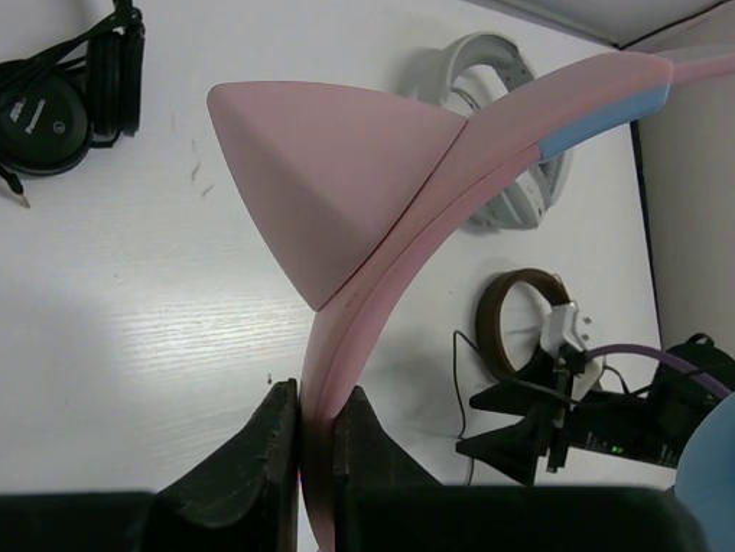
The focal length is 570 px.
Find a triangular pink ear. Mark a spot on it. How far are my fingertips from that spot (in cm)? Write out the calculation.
Where the fingertips would meet: at (322, 395), depth: about 14.9 cm
Triangular pink ear: at (331, 161), depth: about 10.5 cm
Forward = object depth - fingertip depth = 10.5 - 14.9 = -4.4 cm
Right of the fingertips: about 0.4 cm
Down from the fingertips: about -4.9 cm
Straight-line distance = sqrt(forward^2 + right^2 + down^2) = sqrt((-4.4)^2 + 0.4^2 + (-4.9)^2) = 6.6 cm
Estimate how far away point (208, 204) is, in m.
0.452
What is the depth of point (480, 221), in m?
0.636
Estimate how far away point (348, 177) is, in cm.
10.5
